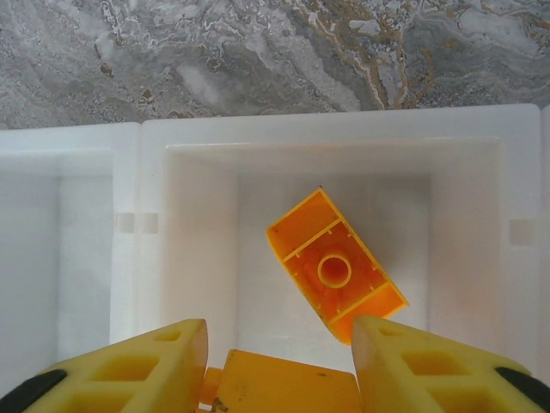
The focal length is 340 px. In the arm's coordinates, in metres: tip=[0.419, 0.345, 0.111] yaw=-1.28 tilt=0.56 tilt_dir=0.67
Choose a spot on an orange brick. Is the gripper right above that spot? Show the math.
Orange brick: at (283, 391)
Where the gripper would land: (302, 303)
Gap right in the picture ≈ 0.001 m
Gap up in the picture ≈ -0.015 m
Picture right, in the arm's axes = (cos(yaw), sin(yaw)) = (cos(-1.28), sin(-1.28)) = (0.287, -0.958)
Picture up, in the arm's axes = (-sin(yaw), cos(yaw)) = (0.958, 0.287)
Move = gap right * picture right + gap up * picture up = 0.001 * (0.287, -0.958) + (-0.015) * (0.958, 0.287) = (-0.014, -0.005) m
New position = tip + move = (0.419, 0.345) + (-0.014, -0.005) = (0.405, 0.340) m
Distance to move = sqrt((-0.014)^2 + (-0.005)^2) = 0.015 m
Lined up (within 0.02 m)? 0.015 < 0.02, so yes
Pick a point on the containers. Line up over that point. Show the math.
Containers: at (344, 121)
Where the gripper would land: (302, 303)
Gap right in the picture ≈ 0.020 m
Gap up in the picture ≈ 0.061 m
Picture right, in the arm's axes = (cos(yaw), sin(yaw)) = (cos(-1.28), sin(-1.28)) = (0.287, -0.958)
Picture up, in the arm's axes = (-sin(yaw), cos(yaw)) = (0.958, 0.287)
Move = gap right * picture right + gap up * picture up = 0.020 * (0.287, -0.958) + 0.061 * (0.958, 0.287) = (0.064, -0.002) m
New position = tip + move = (0.419, 0.345) + (0.064, -0.002) = (0.483, 0.343) m
Distance to move = sqrt(0.064^2 + (-0.002)^2) = 0.064 m
Lined up before the move (within 0.02 m)? 0.064 >= 0.02, so no
